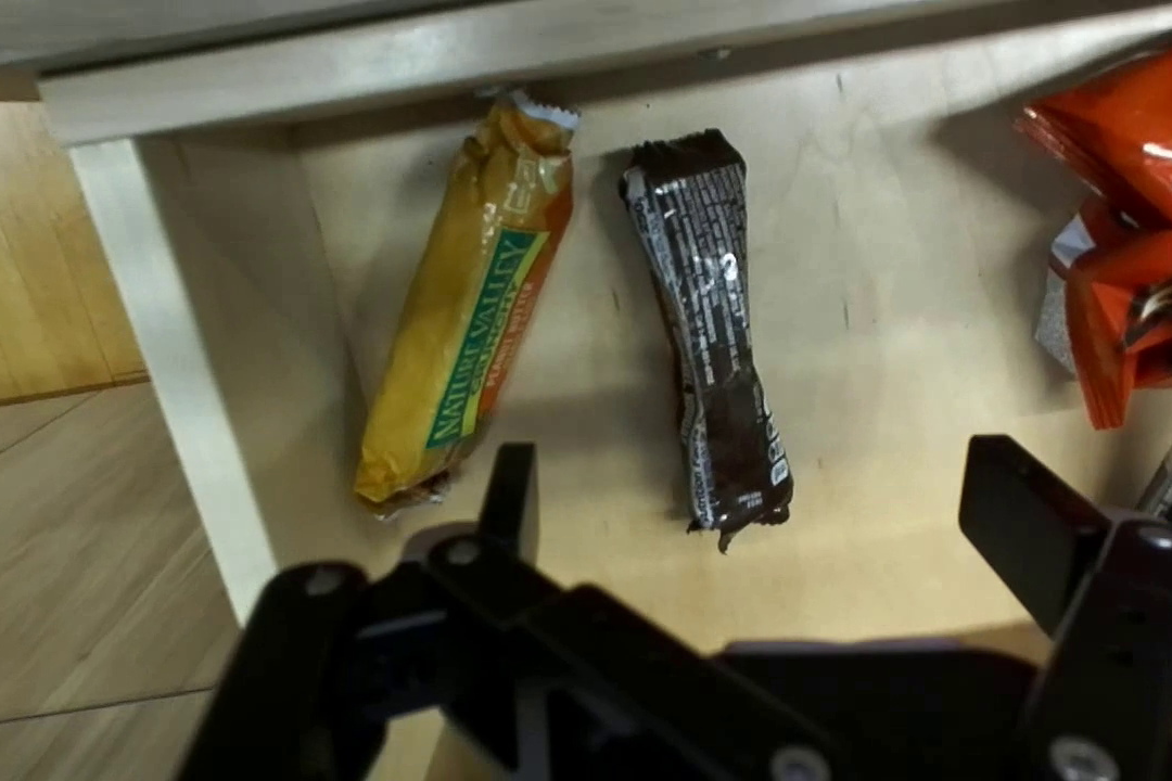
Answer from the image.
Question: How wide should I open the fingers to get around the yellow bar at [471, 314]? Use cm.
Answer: 3.7 cm

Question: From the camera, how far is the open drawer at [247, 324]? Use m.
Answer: 0.183 m

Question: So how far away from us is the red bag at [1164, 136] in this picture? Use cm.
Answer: 19.4 cm

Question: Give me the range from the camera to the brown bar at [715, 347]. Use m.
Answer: 0.200 m

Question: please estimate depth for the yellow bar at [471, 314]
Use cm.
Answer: 21.2 cm

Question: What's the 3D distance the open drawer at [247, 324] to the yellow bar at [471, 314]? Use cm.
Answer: 5.5 cm

